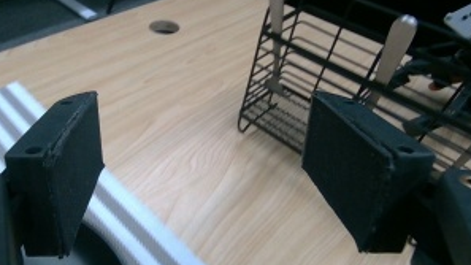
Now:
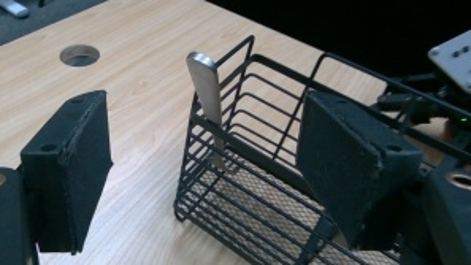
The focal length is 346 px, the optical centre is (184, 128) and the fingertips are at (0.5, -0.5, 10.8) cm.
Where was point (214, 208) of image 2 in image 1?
[275, 118]
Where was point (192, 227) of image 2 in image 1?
[252, 135]
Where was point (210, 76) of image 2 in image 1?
out of view
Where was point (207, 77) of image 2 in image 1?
out of view
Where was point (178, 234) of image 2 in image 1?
[239, 139]
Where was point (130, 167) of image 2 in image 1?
[202, 99]
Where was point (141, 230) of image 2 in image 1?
[213, 134]
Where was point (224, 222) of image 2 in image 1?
[283, 127]
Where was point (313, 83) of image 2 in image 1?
[345, 25]
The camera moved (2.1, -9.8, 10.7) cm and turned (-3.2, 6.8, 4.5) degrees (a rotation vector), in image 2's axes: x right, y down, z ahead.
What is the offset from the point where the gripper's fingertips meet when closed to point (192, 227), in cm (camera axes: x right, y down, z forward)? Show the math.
Match in image 1: (252, 135)
Lens distortion: small
With the camera's turn undone = (252, 135) rotated by (3.2, -6.8, -4.5) degrees = (210, 112)
Parallax in y = 112 − 227 = -115 px
Pixels from centre = 112 − 128 = -16 px
Depth = (focal length × move down − pixels from centre × move ahead) ÷ parallax = (346 × (-9.8) − (-16) × 10.7) ÷ (-115) = (-3390.8 − (-171.2)) ÷ (-115) = -3219.6 ÷ (-115) = 28.0 cm
Right of the camera = (x − centre x) × depth ÷ focal length = (192 − 184) × 28.0 ÷ 346 = 0.6 cm
Down from the camera = (y − centre y) × depth ÷ focal length = (227 − 128) × 28.0 ÷ 346 = 8.0 cm
From the fingertips = (right, down, depth) − fingertips = (0.6, 8.0, 28.0) − (0.5, -0.5, 10.8) = (0.1, 8.5, 17.2) cm
Between the fingers? no
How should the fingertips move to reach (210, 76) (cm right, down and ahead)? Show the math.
Match in image 1: out of view, so can't triangulate
Estimated depth ≈ 13.5 cm
Right of the camera = (x − centre x) × depth ÷ focal length = (210 − 184) × 13.5 ÷ 346 = 1.0 cm
Down from the camera = (y − centre y) × depth ÷ focal length = (76 − 128) × 13.5 ÷ 346 = -2.0 cm
From the fingertips = (right, down, depth) − fingertips = (1.0, -2.0, 13.5) − (0.5, -0.5, 10.8) = (0.5, -1.5, 2.7) cm
Between the fingers? no
